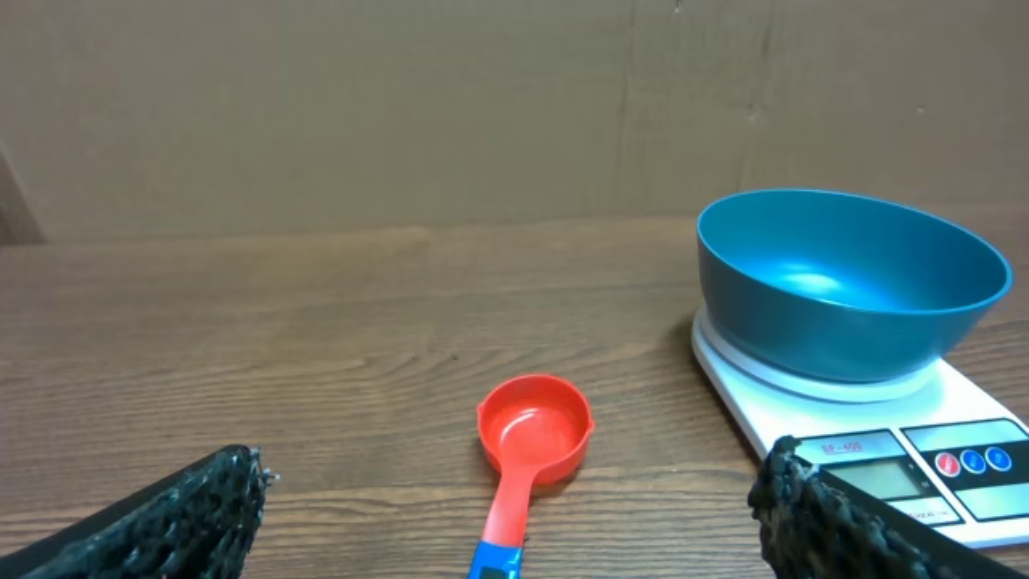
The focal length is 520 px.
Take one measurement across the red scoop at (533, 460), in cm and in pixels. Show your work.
True span ≈ 4.9 cm
Edges: (491, 462), (582, 458)
Apparent span = √((582 - 491)² + (462 - 458)²) = 91 px
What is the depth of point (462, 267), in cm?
51.8
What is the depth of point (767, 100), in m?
0.57
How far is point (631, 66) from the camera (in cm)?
54.2
